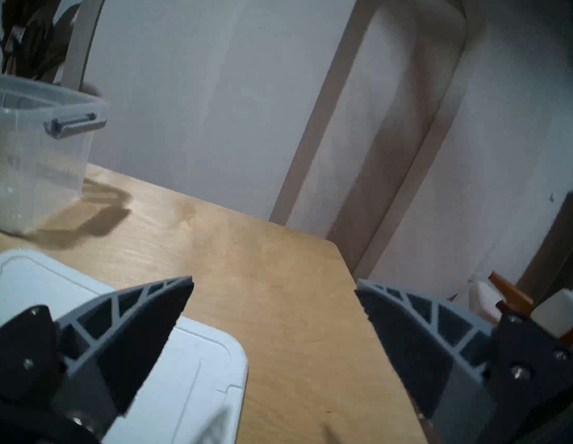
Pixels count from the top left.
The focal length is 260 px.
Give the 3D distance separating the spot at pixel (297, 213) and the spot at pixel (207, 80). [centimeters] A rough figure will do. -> Around 99 cm
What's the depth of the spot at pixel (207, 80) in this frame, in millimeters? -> Around 1306 mm
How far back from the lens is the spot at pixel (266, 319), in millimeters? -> Around 319 mm
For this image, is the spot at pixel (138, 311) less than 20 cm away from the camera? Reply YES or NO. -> YES
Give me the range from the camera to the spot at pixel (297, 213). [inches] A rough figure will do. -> Around 69 in
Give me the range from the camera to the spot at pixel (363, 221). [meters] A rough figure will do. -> Around 1.84 m
